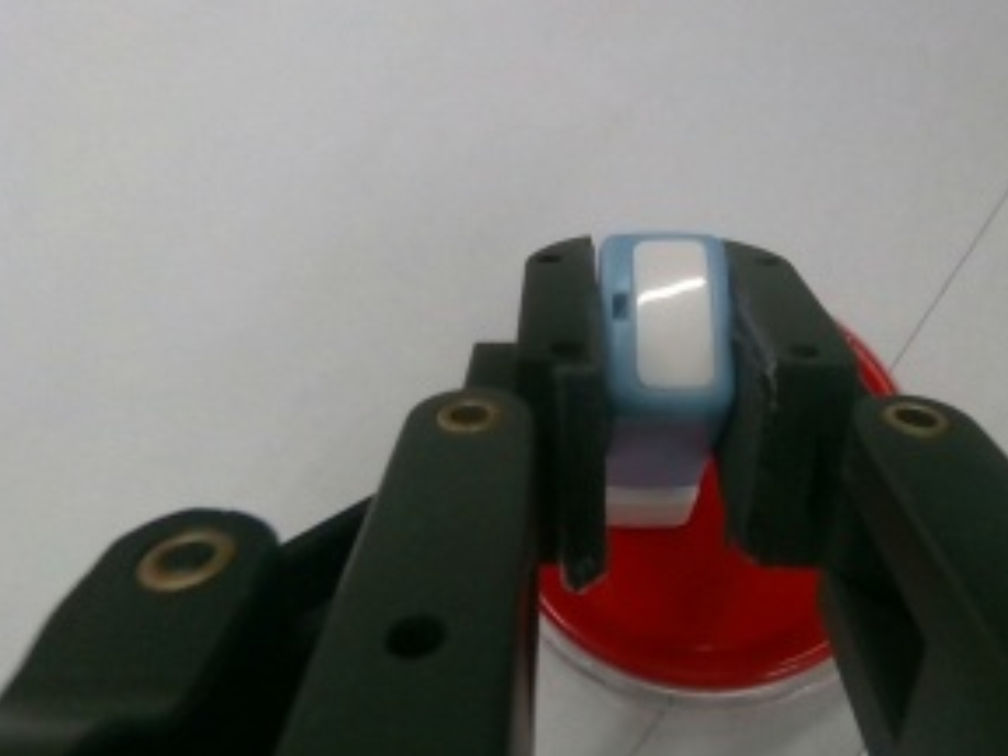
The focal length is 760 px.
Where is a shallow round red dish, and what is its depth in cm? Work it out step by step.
Location: (698, 621)
Endpoints: (640, 530), (737, 688)
Apparent span = sqrt((737 - 640)^2 + (688 - 530)^2) = 185 px
Physical span: about 2.9 cm
Depth = focal length * physical span / apparent span = 760 * 2.9 / 185 = 11.9 cm
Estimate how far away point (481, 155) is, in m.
0.187
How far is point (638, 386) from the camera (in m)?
0.094
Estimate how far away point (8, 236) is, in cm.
18.4
